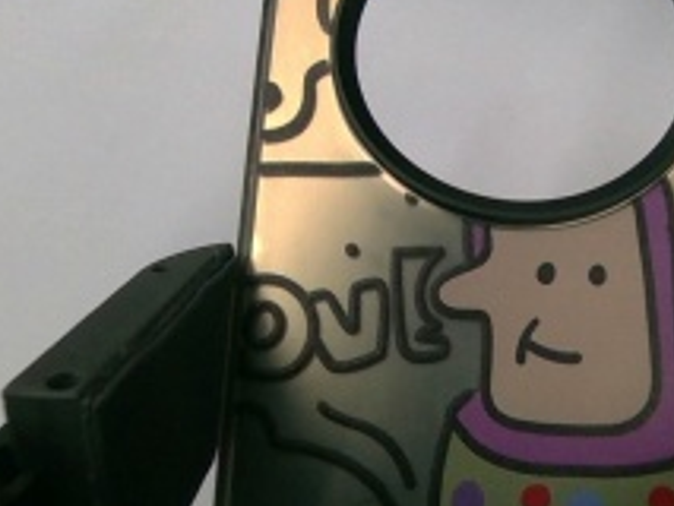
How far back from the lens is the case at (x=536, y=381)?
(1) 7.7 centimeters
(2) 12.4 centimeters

1

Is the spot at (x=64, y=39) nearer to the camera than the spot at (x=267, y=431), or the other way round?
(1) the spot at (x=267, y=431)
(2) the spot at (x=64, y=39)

1

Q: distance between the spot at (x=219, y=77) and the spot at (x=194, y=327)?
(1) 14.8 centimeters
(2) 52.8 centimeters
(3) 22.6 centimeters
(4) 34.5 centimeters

3

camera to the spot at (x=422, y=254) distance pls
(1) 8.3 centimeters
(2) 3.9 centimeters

1

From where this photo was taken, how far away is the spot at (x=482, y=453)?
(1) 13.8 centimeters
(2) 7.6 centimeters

2

